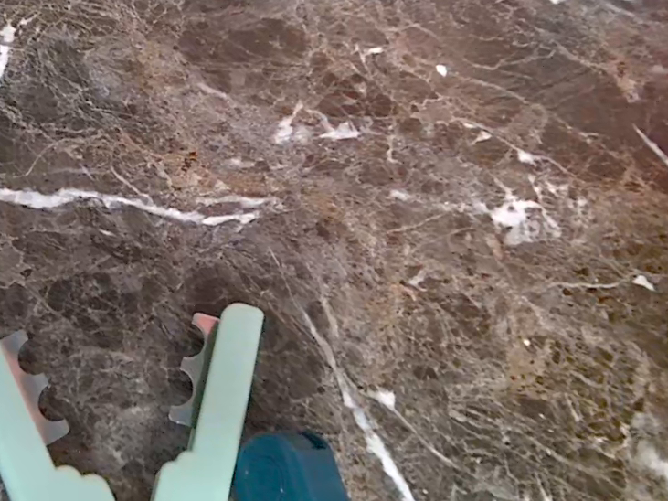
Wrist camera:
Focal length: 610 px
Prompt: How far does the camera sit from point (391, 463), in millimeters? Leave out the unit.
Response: 264

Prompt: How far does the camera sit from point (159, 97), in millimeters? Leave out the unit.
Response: 298

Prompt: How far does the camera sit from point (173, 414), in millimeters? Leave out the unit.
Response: 232

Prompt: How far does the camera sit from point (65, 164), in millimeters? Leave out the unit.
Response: 269

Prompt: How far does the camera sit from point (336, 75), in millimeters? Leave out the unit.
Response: 334

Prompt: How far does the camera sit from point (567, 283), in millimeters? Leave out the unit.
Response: 322

